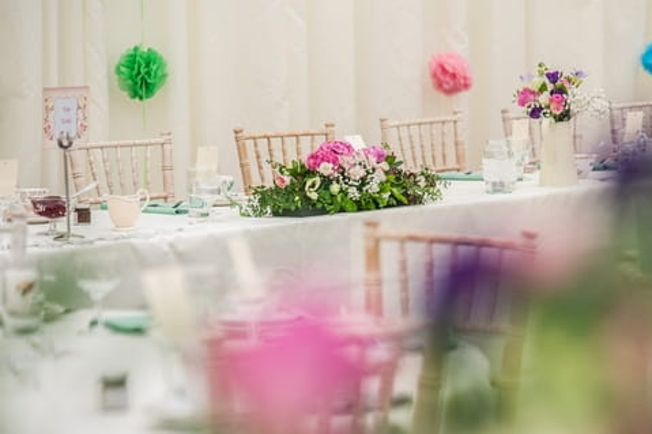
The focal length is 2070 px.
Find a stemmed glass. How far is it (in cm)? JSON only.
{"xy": [98, 279], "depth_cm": 439.6}
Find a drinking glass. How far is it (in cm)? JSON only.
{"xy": [21, 301], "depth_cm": 473.0}
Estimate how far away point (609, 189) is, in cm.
404.2
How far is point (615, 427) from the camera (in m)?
4.034
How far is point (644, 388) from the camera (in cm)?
406.8
